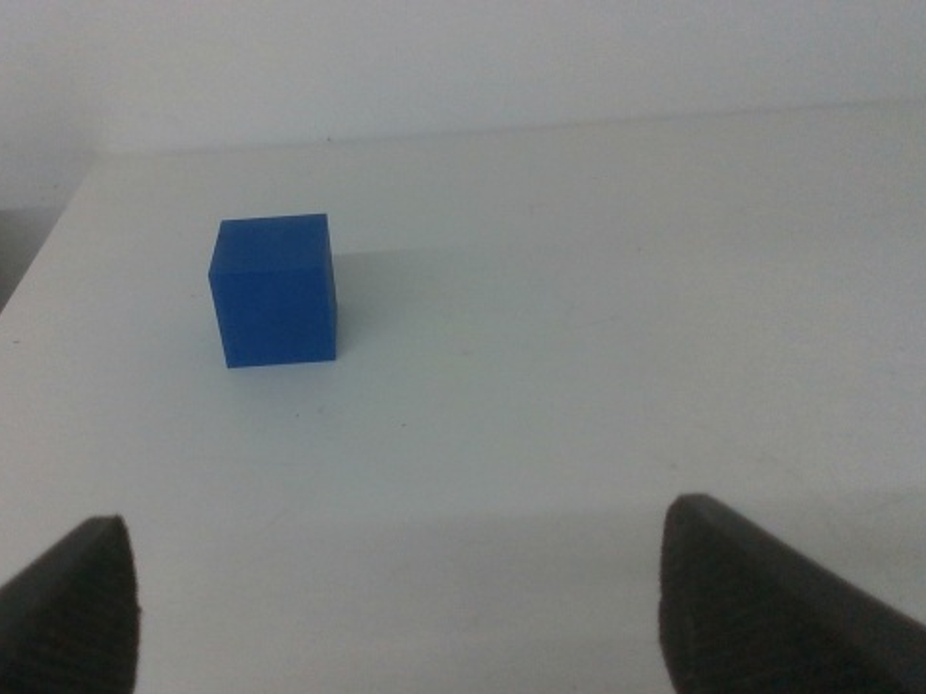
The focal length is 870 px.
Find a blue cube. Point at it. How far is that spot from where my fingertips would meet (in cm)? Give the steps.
Where the fingertips would meet: at (404, 575), depth: about 11.9 cm
Blue cube: at (271, 268), depth: about 36.9 cm
Ahead = object depth - fingertip depth = 36.9 - 11.9 = 25.0 cm
Right of the fingertips: about -4.8 cm
Down from the fingertips: about -6.5 cm
Straight-line distance = sqrt(ahead^2 + right^2 + down^2) = sqrt(25.0^2 + (-4.8)^2 + (-6.5)^2) = 26.3 cm
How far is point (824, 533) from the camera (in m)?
0.293
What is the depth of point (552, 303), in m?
0.427
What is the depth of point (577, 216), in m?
0.501
